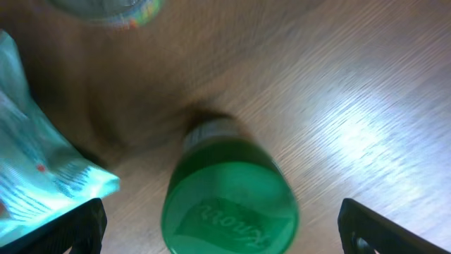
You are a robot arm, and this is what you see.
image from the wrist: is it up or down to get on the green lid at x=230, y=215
Down.
